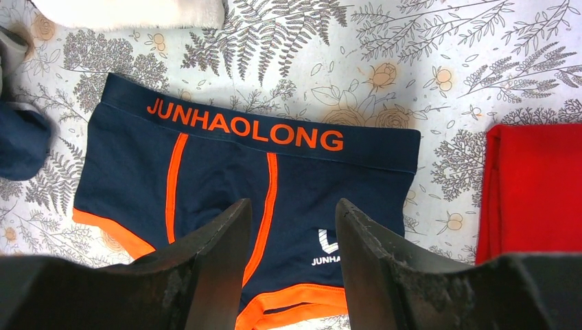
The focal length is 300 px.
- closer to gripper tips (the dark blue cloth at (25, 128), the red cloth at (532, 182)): red cloth
